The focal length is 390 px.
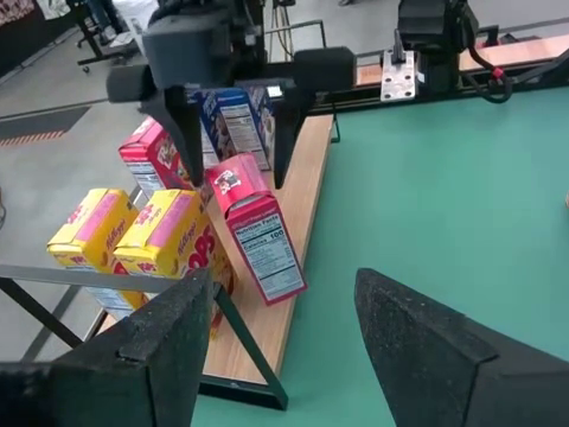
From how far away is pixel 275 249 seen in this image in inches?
12.21

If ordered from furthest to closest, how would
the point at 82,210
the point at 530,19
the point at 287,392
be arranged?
the point at 530,19 → the point at 287,392 → the point at 82,210

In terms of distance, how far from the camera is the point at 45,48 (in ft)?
16.786

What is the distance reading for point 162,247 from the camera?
270mm

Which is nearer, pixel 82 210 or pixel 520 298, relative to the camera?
pixel 82 210

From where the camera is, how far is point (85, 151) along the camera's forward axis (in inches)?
105.09

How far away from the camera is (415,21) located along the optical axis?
0.523 m

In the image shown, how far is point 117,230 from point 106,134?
2.800 meters

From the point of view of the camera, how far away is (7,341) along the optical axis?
5.141ft

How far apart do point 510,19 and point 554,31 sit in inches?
11.23

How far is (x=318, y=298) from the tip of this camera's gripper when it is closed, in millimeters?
304

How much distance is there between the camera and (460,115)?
0.566 meters

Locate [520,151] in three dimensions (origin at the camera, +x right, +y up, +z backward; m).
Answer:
(0.284, 0.075, -0.489)

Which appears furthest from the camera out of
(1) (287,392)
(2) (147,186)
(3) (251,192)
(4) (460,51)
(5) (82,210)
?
(4) (460,51)

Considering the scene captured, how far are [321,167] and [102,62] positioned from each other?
4.435m

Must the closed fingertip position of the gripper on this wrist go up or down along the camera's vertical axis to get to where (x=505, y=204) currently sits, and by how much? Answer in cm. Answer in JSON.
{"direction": "up", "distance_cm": 3.0}

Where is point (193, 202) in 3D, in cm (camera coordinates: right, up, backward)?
(-7.3, 0.9, -30.5)

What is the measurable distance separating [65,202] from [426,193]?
92.17 inches

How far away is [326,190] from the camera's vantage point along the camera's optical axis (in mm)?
519

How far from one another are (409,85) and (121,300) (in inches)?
20.79

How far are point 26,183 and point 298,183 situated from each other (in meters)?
2.781

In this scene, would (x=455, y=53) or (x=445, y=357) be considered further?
(x=455, y=53)

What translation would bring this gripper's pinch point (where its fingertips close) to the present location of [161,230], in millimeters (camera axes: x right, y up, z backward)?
(-91, 7, -169)

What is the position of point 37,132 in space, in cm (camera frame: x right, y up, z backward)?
(-214.9, 70.8, -314.8)

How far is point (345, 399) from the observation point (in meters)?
0.328

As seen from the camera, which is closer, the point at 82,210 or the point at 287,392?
the point at 82,210

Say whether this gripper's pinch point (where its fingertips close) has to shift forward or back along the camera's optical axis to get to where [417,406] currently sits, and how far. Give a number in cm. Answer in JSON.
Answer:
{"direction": "back", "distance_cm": 3.3}
